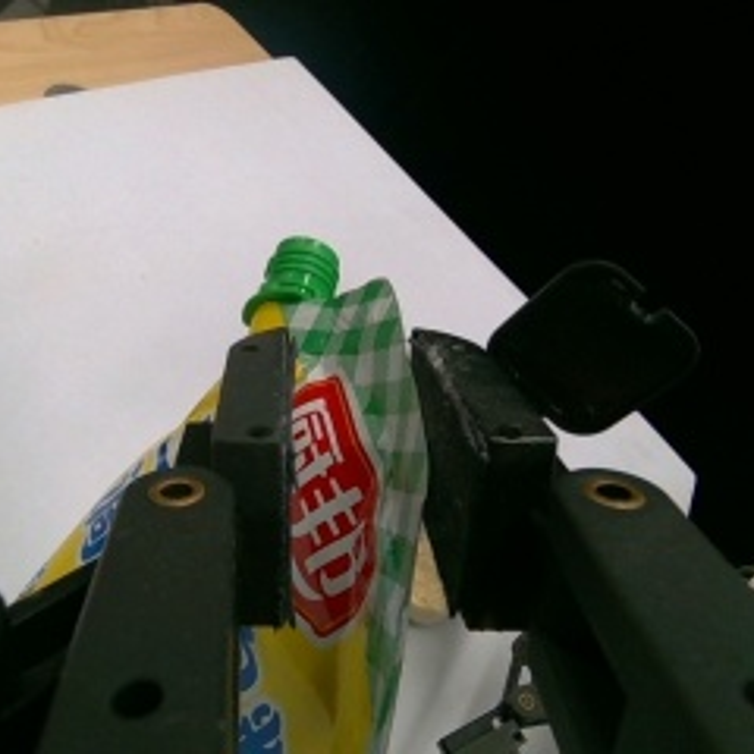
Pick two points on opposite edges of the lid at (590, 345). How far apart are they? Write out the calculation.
Real size ≈ 7.3 cm
Endpoints: (537, 292), (646, 401)
Size in the image = sqrt((646 - 537)^2 + (401 - 292)^2) = 154 px
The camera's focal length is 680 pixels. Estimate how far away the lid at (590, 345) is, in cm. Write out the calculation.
Depth = focal length * real size / size in the image = 680 * 7.3 / 154 = 32.2 cm
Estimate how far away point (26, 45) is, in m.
0.454
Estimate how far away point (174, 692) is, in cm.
4.8
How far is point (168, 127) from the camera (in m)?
0.449
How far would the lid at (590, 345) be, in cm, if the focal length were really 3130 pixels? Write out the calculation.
Depth = focal length * real size / size in the image = 3130 * 7.3 / 154 = 148.4 cm
